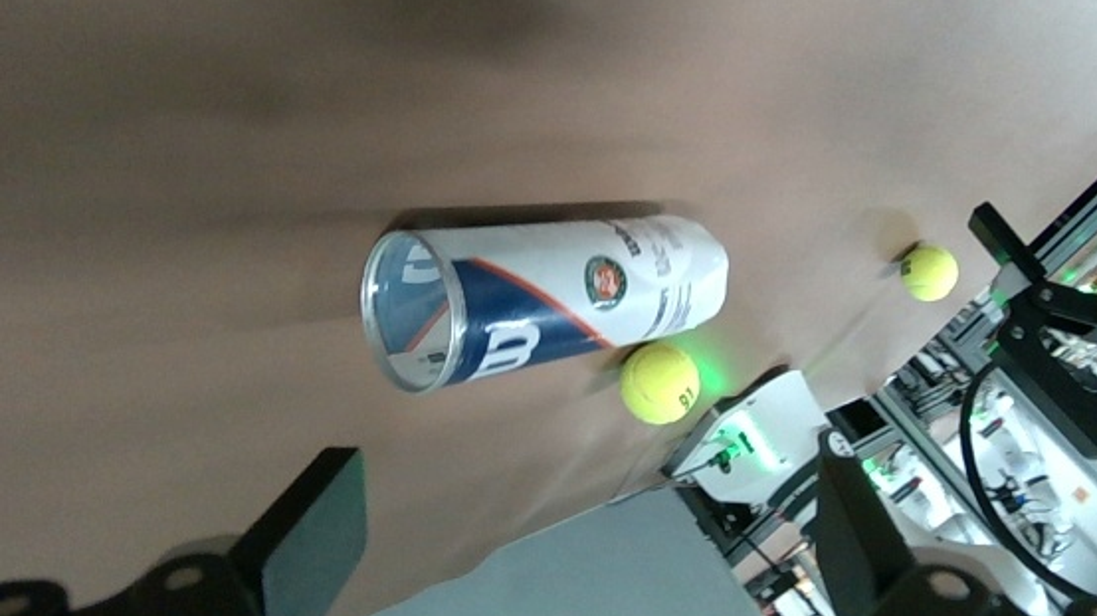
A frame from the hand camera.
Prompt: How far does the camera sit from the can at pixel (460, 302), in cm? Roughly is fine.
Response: 32 cm or so.

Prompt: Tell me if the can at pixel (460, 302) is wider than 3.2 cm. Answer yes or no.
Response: yes

